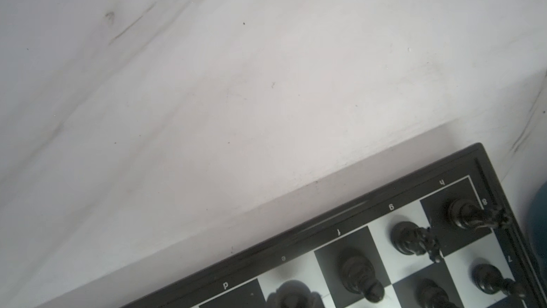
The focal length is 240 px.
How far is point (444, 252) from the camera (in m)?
0.143
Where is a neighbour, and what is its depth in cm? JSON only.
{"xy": [360, 272], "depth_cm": 12.5}
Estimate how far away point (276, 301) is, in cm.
8.6
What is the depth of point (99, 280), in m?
0.150
